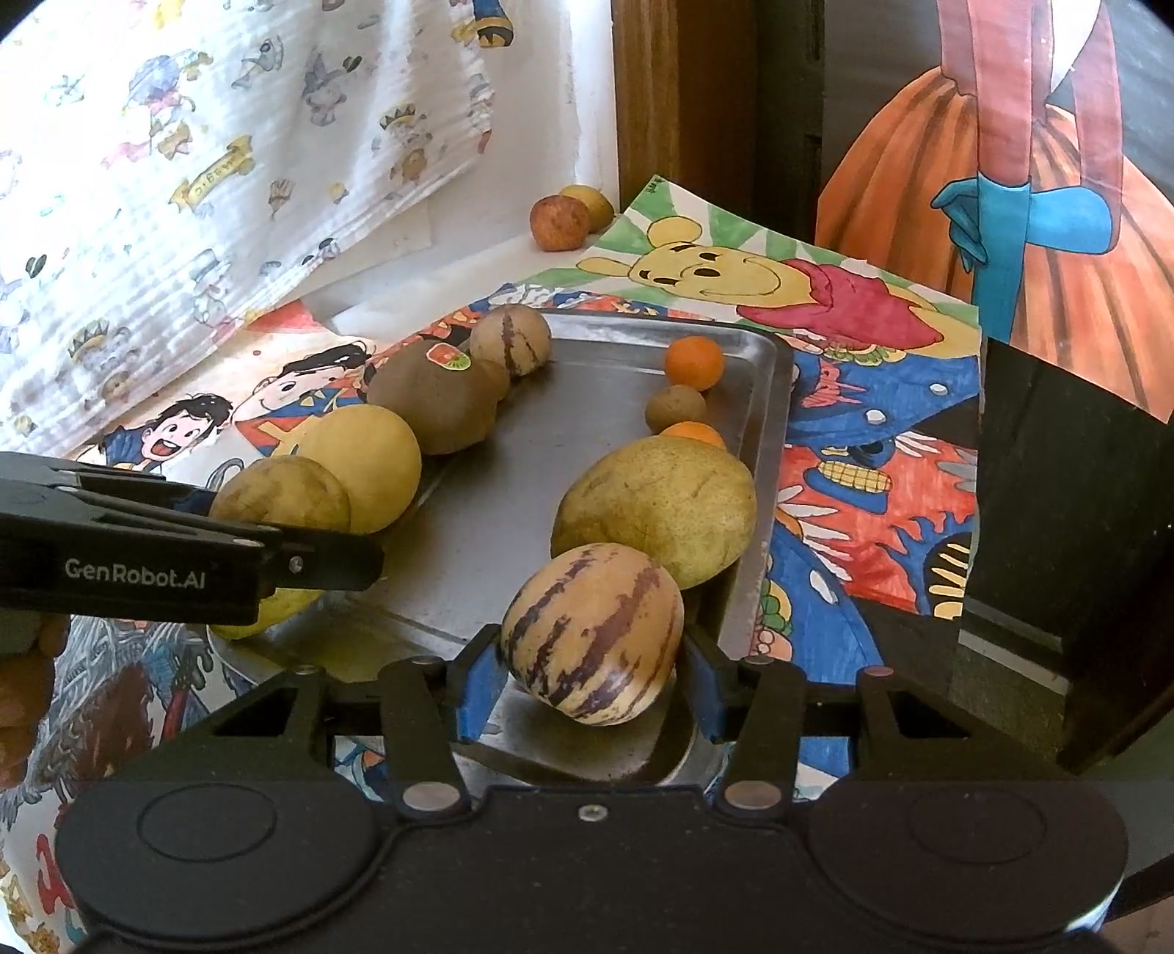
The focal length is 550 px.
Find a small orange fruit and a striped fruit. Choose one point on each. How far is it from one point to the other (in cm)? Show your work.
Small orange fruit: pixel (695, 362), depth: about 27.6 cm
Striped fruit: pixel (593, 627), depth: about 11.5 cm
Gap across the image: about 11.3 cm
Depth gap = 27.6 - 11.5 = 16.1 cm
Straight-line distance = sqrt(gap across the image^2 + depth gap^2) = sqrt(11.3^2 + 16.1^2) = 19.7 cm
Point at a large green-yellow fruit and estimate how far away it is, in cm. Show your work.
Position in the image: (674, 498)
Edge pixels: (575, 484), (753, 531)
Span in the image = sqrt((753 - 575)^2 + (531 - 484)^2) = 184 px
Physical span: about 5.9 cm
Depth = focal length * physical span / span in the image = 550 * 5.9 / 184 = 17.6 cm
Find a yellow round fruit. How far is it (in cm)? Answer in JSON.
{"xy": [365, 445], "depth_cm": 19.7}
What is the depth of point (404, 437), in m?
0.213
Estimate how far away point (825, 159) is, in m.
0.566
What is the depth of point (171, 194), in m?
0.239
